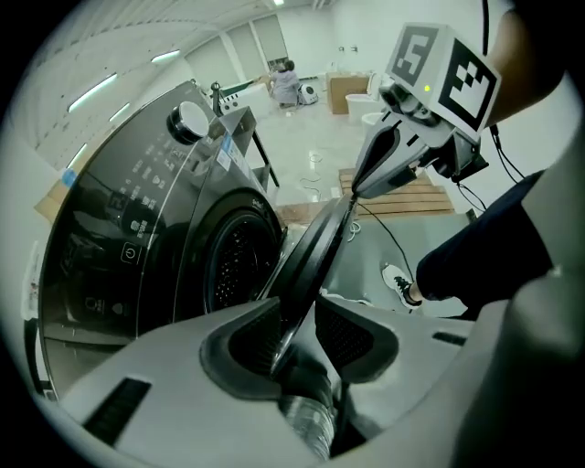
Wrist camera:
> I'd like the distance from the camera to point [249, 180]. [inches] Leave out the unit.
12.7
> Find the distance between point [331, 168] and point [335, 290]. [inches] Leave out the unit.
49.9
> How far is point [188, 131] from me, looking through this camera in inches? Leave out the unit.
5.4
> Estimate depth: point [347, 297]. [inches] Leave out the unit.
26.2
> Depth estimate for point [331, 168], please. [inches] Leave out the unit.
56.2
